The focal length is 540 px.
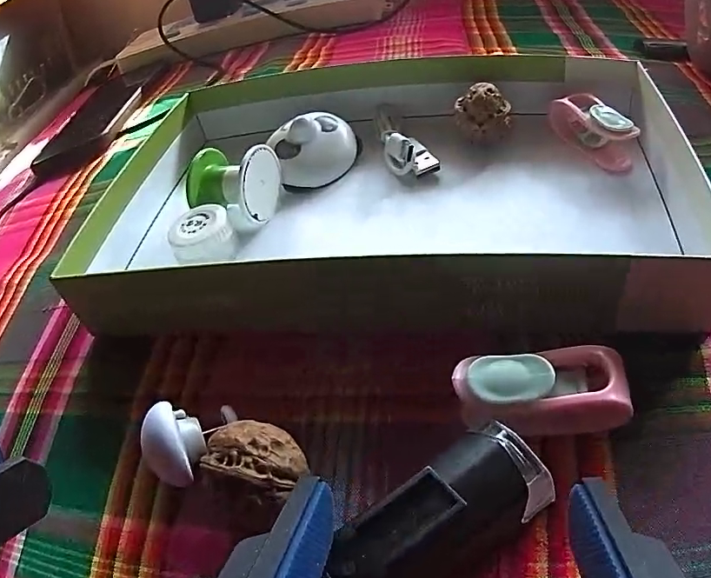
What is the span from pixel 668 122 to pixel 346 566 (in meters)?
0.200

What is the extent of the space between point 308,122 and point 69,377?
150 mm

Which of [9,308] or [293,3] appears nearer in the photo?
[9,308]

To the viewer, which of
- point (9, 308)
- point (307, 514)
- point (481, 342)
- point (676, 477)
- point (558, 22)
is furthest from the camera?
point (558, 22)

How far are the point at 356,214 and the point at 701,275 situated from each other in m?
0.137

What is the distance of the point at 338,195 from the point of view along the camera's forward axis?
0.235 m

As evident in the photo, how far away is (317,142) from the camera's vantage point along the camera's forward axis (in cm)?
23.8

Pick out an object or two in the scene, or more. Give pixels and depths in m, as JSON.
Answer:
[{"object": "chrome collar", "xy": [538, 475], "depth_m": 0.114}, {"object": "pale green oval lid", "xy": [541, 386], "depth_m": 0.127}, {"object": "wrinkled brown walnut", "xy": [255, 460], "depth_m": 0.130}, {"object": "small white mushroom-shaped knob", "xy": [168, 440], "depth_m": 0.141}, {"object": "open green-rimmed white cardboard box", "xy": [398, 286], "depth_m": 0.158}]

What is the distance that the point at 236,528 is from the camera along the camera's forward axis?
140mm

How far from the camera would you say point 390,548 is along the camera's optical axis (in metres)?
0.108

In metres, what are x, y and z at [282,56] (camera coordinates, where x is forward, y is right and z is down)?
(0.384, -0.061, -0.178)

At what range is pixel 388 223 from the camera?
215 mm

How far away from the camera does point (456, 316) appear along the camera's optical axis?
0.164 meters

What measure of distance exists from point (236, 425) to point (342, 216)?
111 mm

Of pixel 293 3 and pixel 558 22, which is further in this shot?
pixel 293 3

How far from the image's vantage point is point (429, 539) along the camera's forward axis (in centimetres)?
10.7

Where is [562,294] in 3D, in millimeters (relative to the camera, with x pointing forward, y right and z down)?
(149, 60, 1)

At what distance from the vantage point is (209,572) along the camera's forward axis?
132mm
